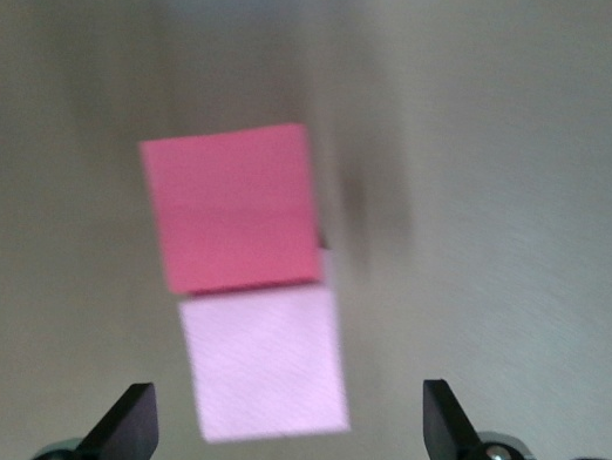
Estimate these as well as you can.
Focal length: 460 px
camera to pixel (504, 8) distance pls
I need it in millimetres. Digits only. 195
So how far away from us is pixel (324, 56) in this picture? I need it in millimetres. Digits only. 213
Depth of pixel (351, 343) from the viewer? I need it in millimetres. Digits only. 239
